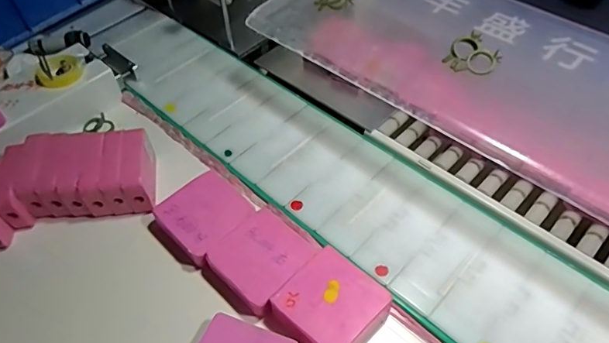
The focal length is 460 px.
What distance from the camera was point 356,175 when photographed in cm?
43.1

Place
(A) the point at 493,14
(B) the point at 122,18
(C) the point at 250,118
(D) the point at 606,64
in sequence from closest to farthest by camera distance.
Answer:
(D) the point at 606,64, (A) the point at 493,14, (C) the point at 250,118, (B) the point at 122,18

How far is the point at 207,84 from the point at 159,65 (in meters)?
0.070

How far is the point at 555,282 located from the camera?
0.360 metres

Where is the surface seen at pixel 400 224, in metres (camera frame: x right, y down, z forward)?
(0.082, 0.046, 0.397)

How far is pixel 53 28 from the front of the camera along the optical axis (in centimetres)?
61.1

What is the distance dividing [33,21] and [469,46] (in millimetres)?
527

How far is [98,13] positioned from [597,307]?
0.674 meters

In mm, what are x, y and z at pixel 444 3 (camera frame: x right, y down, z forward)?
(128, -153, 437)

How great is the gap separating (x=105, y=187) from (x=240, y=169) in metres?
0.123

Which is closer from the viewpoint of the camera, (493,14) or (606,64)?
(606,64)

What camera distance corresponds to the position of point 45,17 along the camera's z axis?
0.596m

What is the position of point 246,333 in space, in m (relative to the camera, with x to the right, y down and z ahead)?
(-0.043, 0.119, 0.328)

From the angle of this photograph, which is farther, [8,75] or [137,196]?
[8,75]

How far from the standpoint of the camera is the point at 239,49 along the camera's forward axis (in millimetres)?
567

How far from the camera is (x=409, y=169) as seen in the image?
1.438 ft

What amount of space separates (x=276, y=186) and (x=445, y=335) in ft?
0.632

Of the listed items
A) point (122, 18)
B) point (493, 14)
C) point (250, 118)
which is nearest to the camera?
point (493, 14)

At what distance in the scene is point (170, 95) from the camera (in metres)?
0.515

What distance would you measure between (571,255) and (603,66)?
0.498 feet

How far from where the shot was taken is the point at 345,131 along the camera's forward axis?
0.473 metres

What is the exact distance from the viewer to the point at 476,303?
1.153 feet
